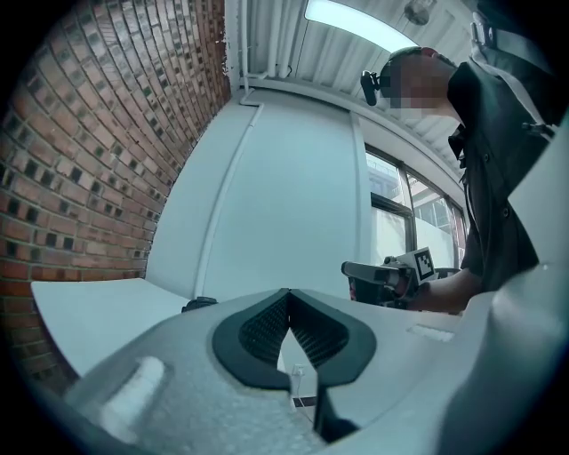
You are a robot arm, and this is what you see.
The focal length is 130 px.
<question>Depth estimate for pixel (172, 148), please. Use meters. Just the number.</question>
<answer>0.617</answer>
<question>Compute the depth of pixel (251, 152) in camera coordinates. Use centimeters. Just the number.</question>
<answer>86.9</answer>
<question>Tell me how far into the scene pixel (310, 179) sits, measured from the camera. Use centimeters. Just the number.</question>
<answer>87.8</answer>
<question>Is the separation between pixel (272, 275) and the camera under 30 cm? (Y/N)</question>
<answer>N</answer>
